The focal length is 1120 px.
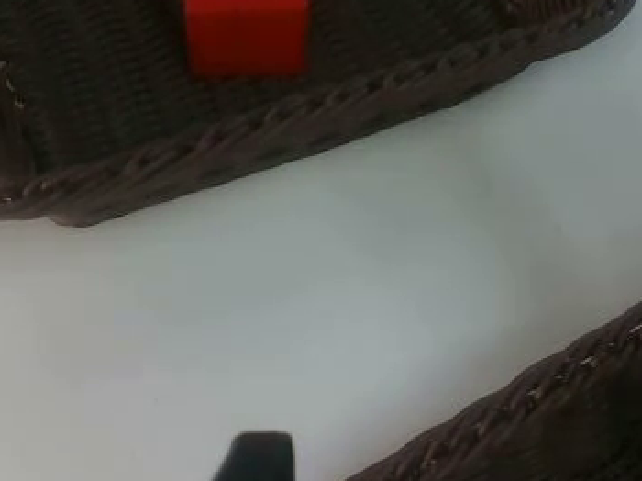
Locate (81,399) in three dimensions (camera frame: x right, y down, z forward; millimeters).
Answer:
(-92, 61, 438)

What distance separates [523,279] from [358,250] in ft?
0.23

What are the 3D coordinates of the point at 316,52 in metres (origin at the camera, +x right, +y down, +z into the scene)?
(-0.002, -0.084, 0.499)

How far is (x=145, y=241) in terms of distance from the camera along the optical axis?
1.543 feet

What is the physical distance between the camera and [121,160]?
40.5 cm

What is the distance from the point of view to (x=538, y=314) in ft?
1.52

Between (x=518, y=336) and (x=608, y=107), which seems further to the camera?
(x=608, y=107)

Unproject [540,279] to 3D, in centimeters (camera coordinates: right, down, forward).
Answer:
(9.1, 1.6, 47.0)

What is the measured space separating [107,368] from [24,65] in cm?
14.1

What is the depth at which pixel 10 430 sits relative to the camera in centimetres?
43.2

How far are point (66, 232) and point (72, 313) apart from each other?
37 millimetres

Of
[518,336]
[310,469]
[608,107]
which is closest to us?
[310,469]

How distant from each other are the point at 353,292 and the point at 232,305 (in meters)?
0.05

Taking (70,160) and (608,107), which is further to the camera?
(608,107)

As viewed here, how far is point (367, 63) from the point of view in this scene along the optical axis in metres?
0.50

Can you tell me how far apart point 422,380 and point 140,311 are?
117 millimetres

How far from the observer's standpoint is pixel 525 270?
471mm

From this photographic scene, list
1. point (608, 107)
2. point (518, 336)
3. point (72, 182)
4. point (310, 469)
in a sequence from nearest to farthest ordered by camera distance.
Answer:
point (72, 182), point (310, 469), point (518, 336), point (608, 107)

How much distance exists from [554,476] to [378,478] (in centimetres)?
8.3

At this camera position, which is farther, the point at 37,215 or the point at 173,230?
the point at 173,230

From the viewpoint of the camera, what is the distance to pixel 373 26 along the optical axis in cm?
50.8

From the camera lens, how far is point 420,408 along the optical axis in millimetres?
442

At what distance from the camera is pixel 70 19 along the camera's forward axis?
50.2 cm
